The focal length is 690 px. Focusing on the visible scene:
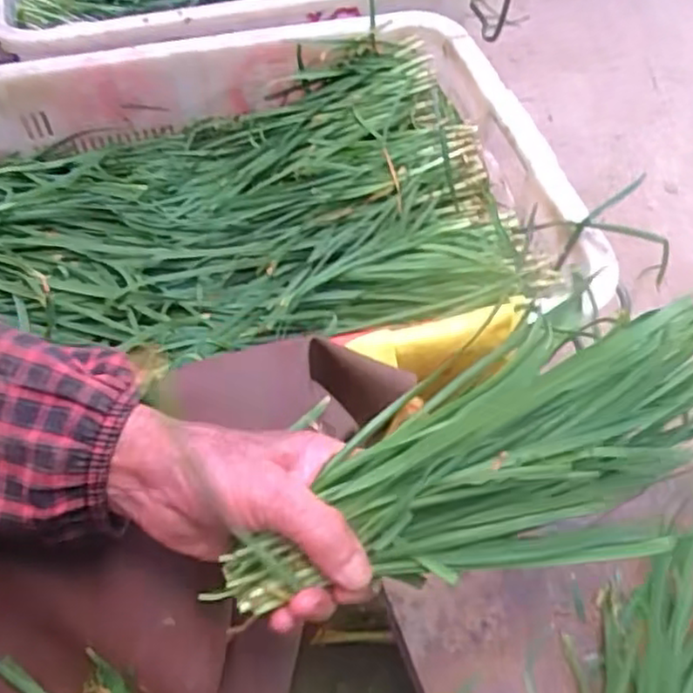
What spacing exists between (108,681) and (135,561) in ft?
0.223

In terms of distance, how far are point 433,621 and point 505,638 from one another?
0.178 feet

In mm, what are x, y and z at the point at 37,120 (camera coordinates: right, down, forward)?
(-363, -266, 787)

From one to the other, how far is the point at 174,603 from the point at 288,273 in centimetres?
35.9

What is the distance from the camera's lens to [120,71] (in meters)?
0.762

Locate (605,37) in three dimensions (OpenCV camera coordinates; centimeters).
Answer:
(54.3, -64.9, 139.4)

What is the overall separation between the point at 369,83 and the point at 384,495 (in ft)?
2.004

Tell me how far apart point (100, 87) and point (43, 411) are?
554 millimetres

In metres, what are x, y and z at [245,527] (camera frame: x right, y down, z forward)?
(-0.048, 0.085, 0.338)

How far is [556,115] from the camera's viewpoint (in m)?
1.293

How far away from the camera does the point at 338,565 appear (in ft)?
1.121

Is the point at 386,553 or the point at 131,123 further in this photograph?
the point at 131,123

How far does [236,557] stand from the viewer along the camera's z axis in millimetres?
360

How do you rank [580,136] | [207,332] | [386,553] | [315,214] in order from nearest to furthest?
[386,553] → [207,332] → [315,214] → [580,136]

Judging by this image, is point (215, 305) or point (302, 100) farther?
point (302, 100)

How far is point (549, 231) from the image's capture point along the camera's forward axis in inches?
26.41

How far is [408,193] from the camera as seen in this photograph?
72.7 centimetres

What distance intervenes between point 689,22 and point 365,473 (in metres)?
1.505

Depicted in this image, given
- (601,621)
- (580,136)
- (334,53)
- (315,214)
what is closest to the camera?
(601,621)

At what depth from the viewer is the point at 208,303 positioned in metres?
0.683

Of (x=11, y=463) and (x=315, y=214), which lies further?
(x=315, y=214)

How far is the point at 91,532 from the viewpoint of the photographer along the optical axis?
0.381 m

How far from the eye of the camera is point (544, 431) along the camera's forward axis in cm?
35.7
